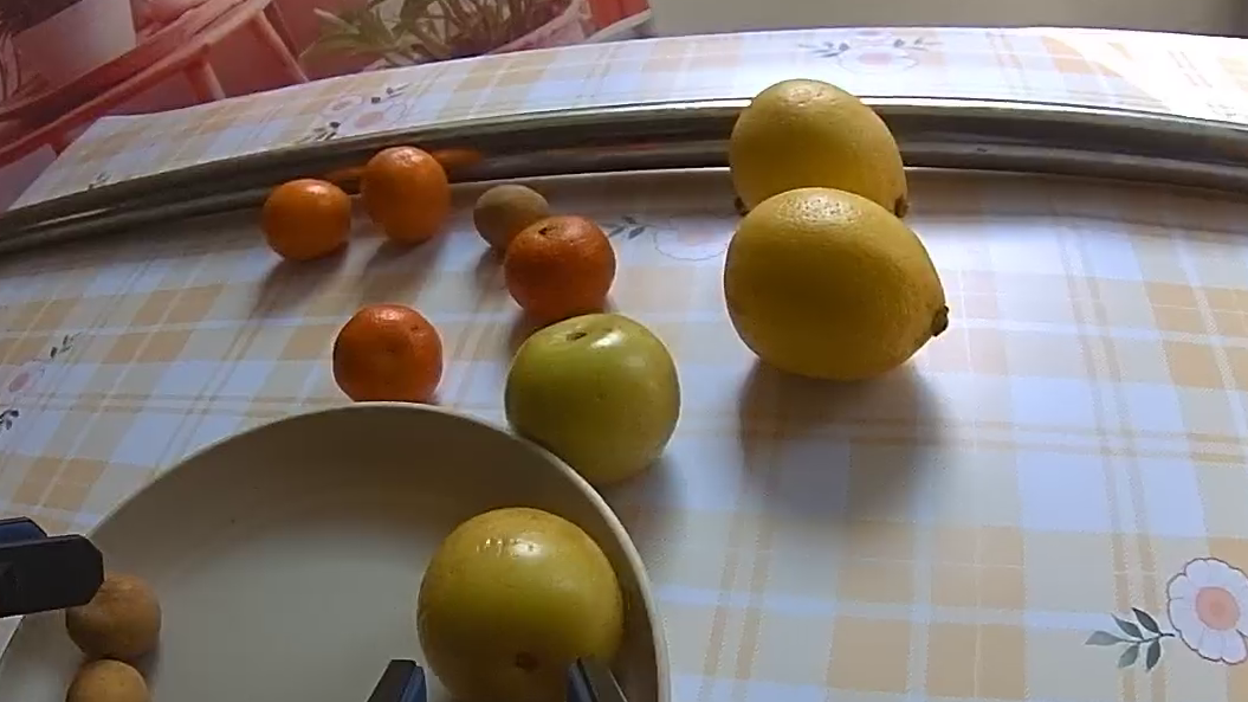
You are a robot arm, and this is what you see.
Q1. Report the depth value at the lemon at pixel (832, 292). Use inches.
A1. About 8.5in.

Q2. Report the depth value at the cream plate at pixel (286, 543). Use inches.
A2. About 10.5in.

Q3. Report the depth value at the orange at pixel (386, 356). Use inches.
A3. About 11.0in.

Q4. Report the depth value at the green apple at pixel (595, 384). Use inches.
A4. About 8.9in.

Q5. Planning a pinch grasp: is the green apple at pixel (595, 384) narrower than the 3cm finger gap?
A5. No

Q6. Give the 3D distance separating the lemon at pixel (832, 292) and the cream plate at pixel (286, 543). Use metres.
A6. Somewhere around 0.174m.

